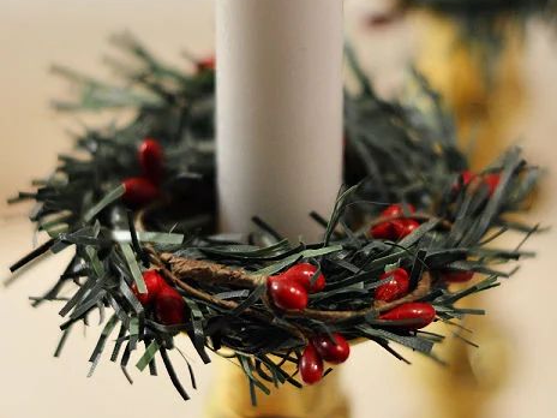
(1) How long does the candle ring wreath @ x=267, y=274 measure from end to end, in mm?
Solution: 85 millimeters
